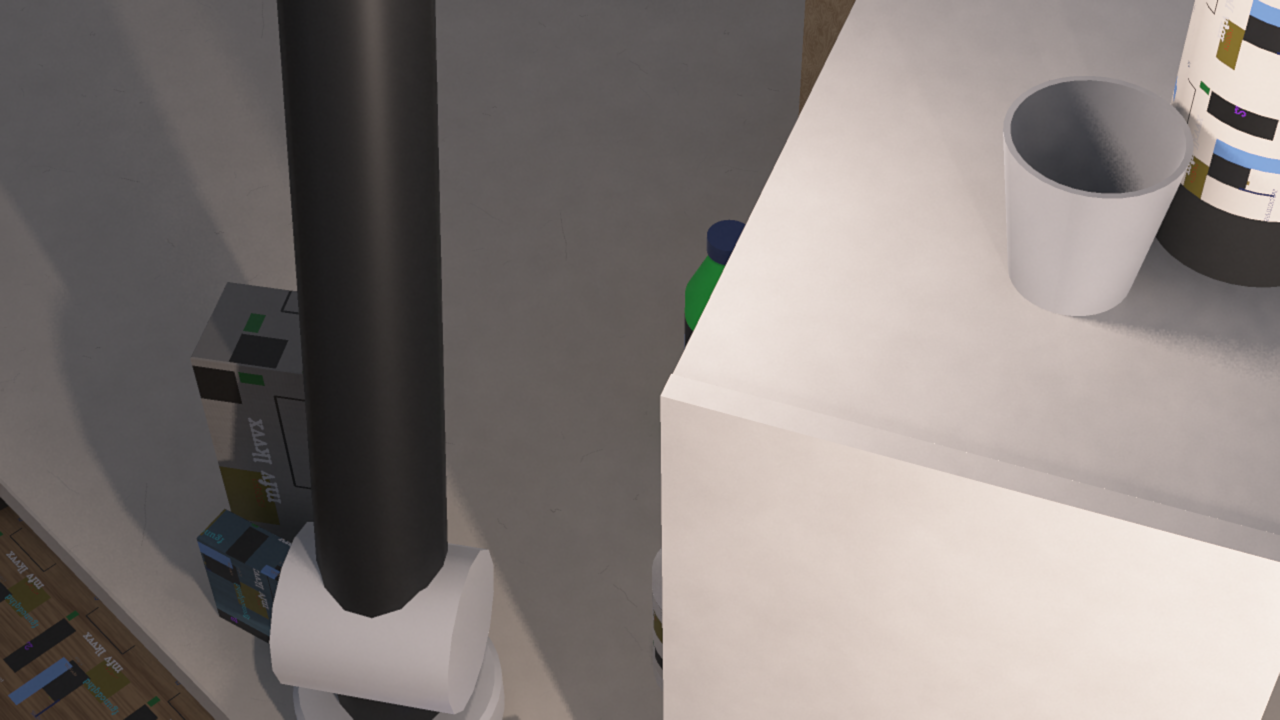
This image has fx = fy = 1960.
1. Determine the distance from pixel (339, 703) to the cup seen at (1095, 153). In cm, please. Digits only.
60.2
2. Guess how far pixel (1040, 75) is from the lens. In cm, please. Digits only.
97.8
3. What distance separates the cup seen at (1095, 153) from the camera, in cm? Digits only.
87.0
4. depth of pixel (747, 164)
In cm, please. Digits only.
160.3
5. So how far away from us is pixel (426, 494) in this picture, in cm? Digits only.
109.6
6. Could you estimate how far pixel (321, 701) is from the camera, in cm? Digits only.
121.5
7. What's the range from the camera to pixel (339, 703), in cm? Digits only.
121.4
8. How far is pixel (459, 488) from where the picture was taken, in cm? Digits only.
137.5
